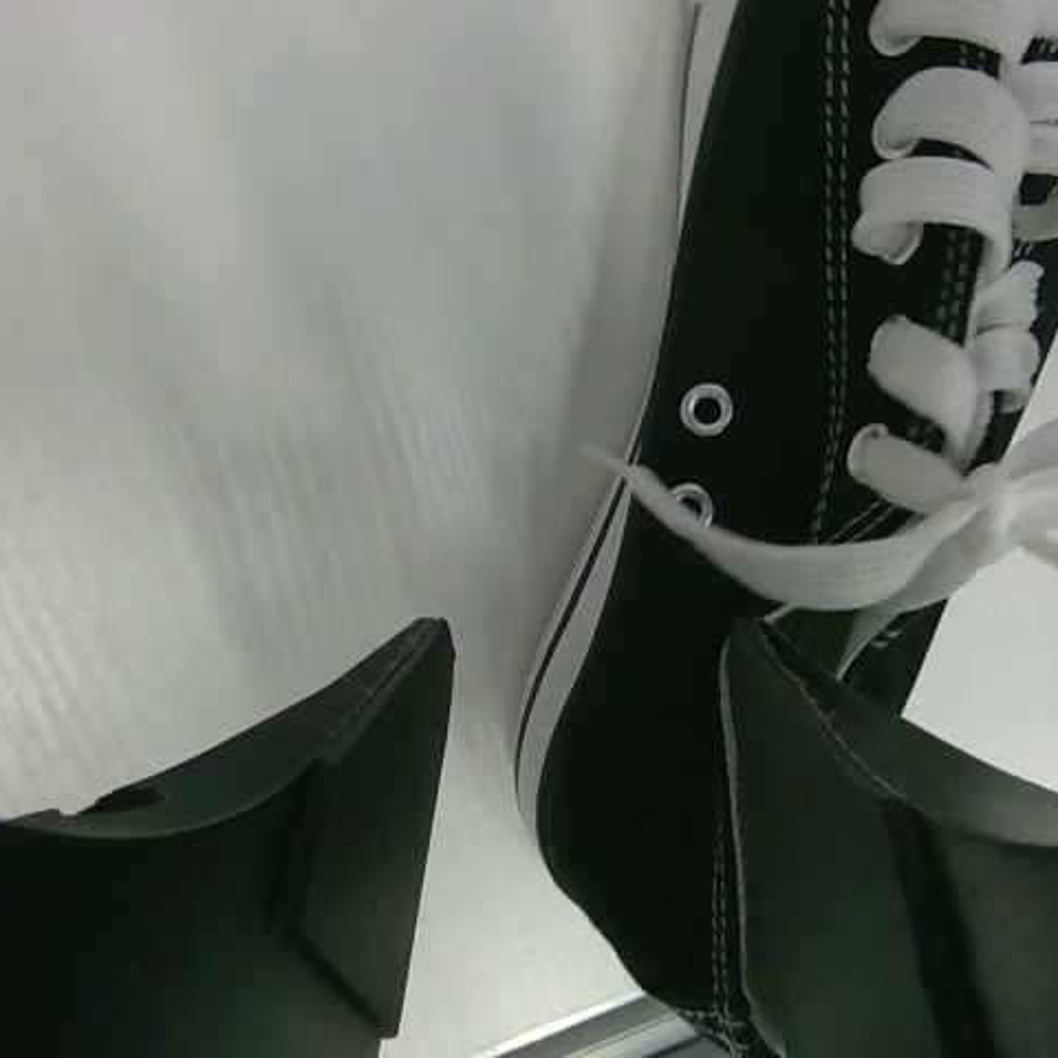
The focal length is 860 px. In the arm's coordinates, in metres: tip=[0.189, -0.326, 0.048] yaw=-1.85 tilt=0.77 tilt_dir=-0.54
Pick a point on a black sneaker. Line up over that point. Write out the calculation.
Black sneaker: at (891, 221)
Where the gripper would land: (551, 602)
Offset right in the image ≈ 0.039 m
Offset up in the image ≈ 0.066 m
Image right, in the arm's axes = (cos(yaw), sin(yaw)) = (cos(-1.85), sin(-1.85)) = (-0.276, -0.961)
Image up, in the arm's axes = (-sin(yaw), cos(yaw)) = (0.961, -0.276)
Move = offset right * image right + offset up * image up = 0.039 * (-0.276, -0.961) + 0.066 * (0.961, -0.276) = (0.053, -0.056) m
Goal = tip + move = (0.189, -0.326) + (0.053, -0.056) = (0.242, -0.382) m
Distance to move = sqrt(0.053^2 + (-0.056)^2) = 0.077 m
Lined up already (within 0.02 m)? 0.077 >= 0.02, so no
